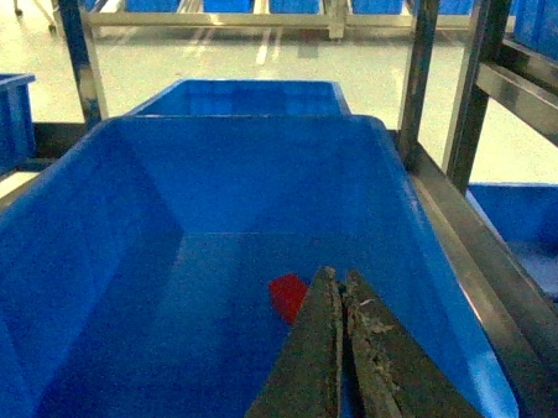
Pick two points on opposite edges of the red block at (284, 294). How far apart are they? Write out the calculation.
True span ≈ 4.4 cm
Endpoints: (277, 311), (295, 274)
Span in the image = √((295 − 277)² + (311 − 274)²) = 41 px
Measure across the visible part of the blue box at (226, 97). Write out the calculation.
True span ≈ 33.0 cm
Endpoints: (154, 97), (343, 97)
Span in the image = 343 − 154 = 189 px
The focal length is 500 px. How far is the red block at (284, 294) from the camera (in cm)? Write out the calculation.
Distance from the camera = focal length × true span / span in the image = 500 × 4.4 / 41 = 53.7 cm
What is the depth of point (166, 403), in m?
0.425
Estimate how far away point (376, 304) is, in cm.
8.7
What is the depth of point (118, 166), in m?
0.592
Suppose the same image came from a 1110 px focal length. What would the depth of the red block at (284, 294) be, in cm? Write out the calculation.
Distance from the camera = focal length × true span / span in the image = 1110 × 4.4 / 41 = 119.1 cm
